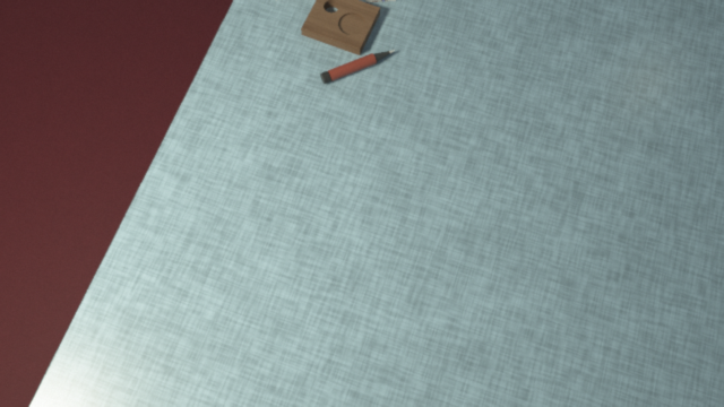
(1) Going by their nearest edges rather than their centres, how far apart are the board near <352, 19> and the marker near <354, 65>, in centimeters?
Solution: 0.9 cm
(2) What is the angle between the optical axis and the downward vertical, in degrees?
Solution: 21°
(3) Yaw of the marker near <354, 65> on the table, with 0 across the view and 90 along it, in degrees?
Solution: 25°
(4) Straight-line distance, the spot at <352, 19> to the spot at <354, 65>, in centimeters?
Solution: 7.3 cm
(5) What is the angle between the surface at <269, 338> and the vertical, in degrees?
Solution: 90°
